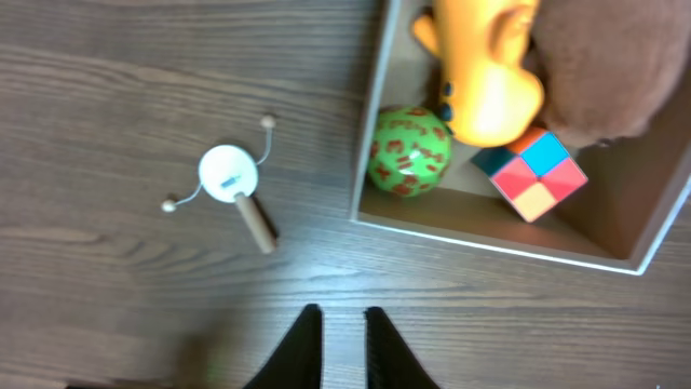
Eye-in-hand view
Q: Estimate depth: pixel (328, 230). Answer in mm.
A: 326
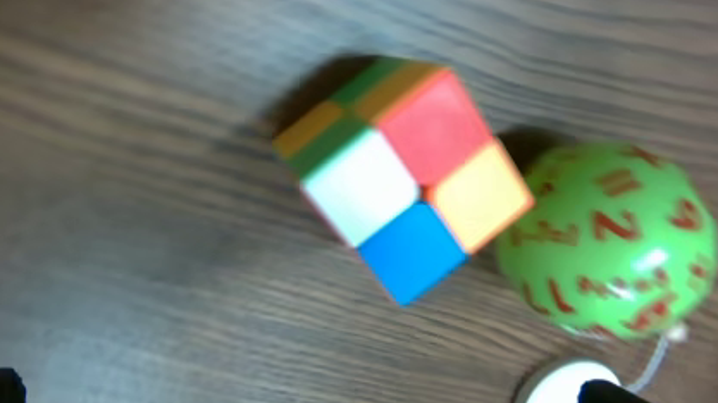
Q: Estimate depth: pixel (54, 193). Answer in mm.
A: 171
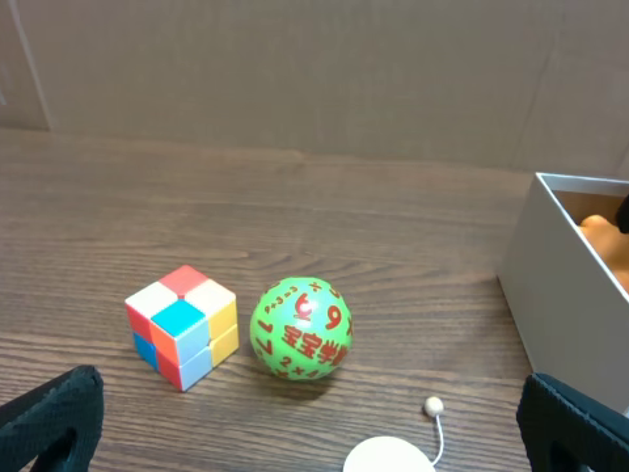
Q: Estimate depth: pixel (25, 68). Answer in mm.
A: 563
